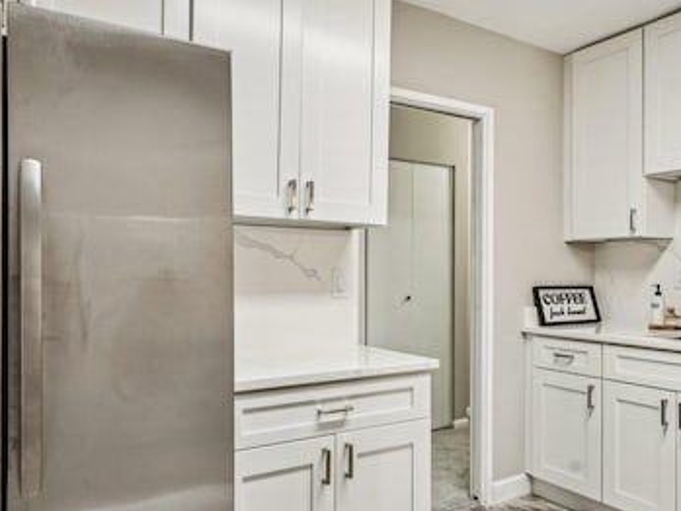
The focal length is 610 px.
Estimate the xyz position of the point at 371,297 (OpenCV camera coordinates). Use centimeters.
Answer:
(23, 30, 426)

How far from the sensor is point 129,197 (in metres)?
1.55

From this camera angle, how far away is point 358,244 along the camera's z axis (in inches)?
109

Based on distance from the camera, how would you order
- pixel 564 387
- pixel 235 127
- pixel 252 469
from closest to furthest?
1. pixel 252 469
2. pixel 235 127
3. pixel 564 387

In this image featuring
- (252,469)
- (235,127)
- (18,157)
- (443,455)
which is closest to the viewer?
(18,157)

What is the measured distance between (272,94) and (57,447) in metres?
1.34

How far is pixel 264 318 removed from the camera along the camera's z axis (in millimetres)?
2559

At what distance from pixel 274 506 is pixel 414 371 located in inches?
25.1

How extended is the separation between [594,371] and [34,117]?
8.11ft

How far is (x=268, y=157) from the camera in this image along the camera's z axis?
2264mm

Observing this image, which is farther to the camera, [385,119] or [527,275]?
[527,275]

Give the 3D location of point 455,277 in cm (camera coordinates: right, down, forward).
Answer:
(90, 18, 464)

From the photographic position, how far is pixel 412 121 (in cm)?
449

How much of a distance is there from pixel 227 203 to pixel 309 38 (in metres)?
0.98

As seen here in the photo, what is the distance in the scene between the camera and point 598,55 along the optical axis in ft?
10.7

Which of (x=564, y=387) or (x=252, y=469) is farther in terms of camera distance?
(x=564, y=387)

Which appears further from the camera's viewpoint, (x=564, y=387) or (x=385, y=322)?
(x=385, y=322)

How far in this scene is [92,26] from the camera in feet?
5.08

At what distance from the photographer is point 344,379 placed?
2.01 m

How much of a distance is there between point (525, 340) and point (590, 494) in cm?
87

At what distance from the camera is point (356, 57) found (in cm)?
247

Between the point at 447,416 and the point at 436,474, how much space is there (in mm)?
1044

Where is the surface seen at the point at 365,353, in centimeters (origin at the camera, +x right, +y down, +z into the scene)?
(11, 39, 242)
